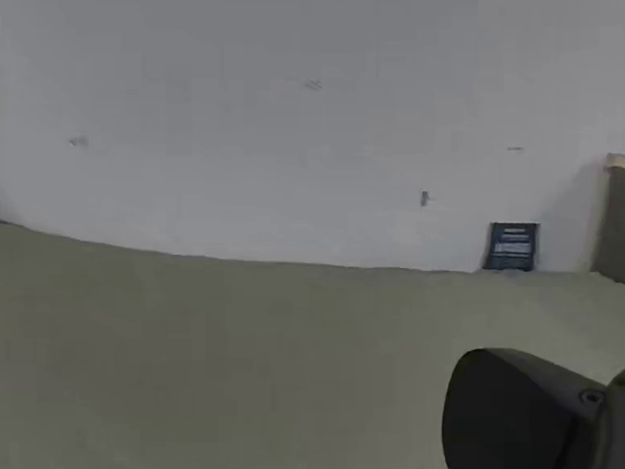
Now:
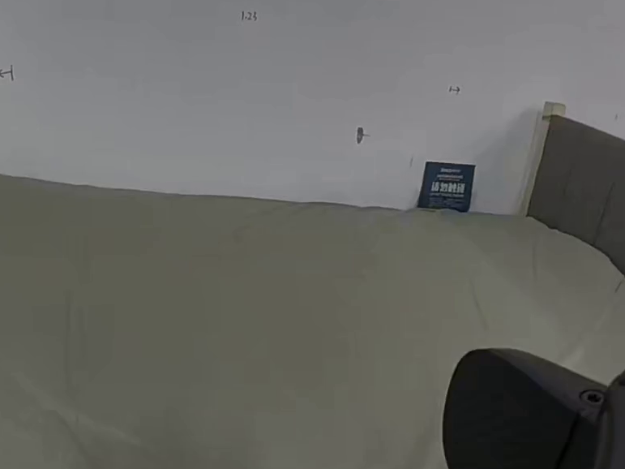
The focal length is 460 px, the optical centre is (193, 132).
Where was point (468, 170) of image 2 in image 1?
[532, 229]
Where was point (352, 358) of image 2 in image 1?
[413, 418]
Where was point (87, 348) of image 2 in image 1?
[154, 406]
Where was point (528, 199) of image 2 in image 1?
[592, 254]
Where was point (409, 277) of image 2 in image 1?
[473, 339]
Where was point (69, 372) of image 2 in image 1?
[136, 428]
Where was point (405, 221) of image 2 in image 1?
[469, 283]
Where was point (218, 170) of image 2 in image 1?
[284, 237]
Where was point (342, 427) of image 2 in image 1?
out of view
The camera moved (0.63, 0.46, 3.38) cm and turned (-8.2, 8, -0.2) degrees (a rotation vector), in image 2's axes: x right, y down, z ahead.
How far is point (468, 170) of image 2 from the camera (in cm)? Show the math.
Same point in image 1: (532, 229)
Lens distortion: too large to triangulate
Depth ≈ 121.6 cm
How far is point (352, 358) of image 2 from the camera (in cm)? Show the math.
Same point in image 1: (413, 418)
Lens distortion: too large to triangulate
Depth ≈ 58.5 cm
